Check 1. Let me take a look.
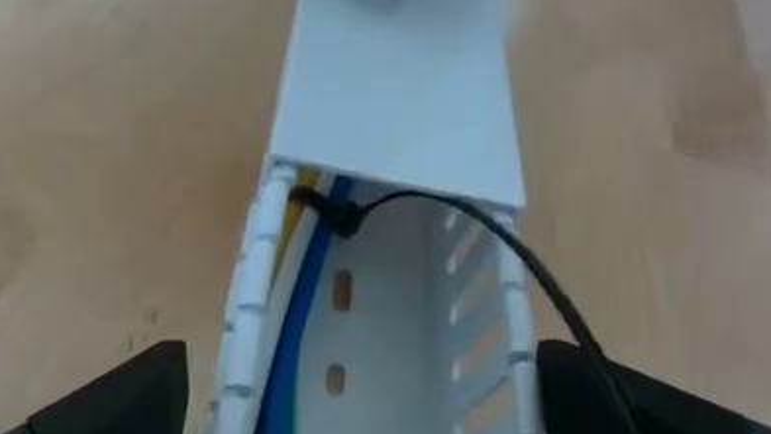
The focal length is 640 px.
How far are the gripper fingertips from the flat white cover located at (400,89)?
about 60 millimeters
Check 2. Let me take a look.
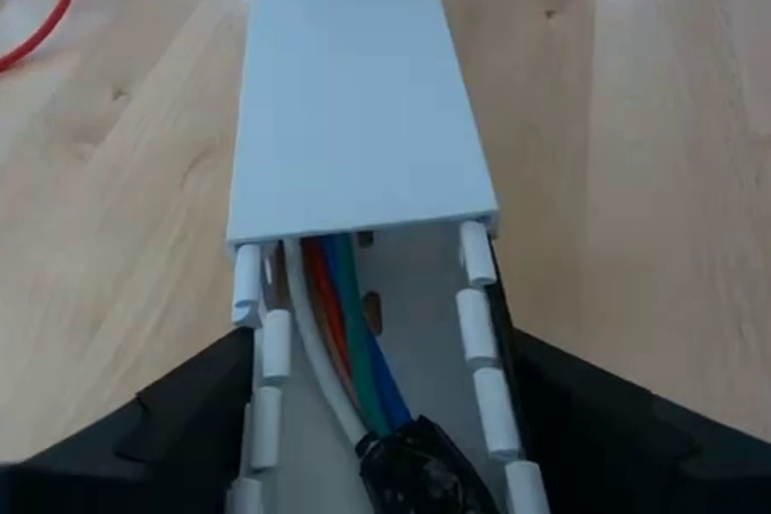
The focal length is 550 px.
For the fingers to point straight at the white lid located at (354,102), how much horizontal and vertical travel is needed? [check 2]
left: 5 millimeters, up: 46 millimeters
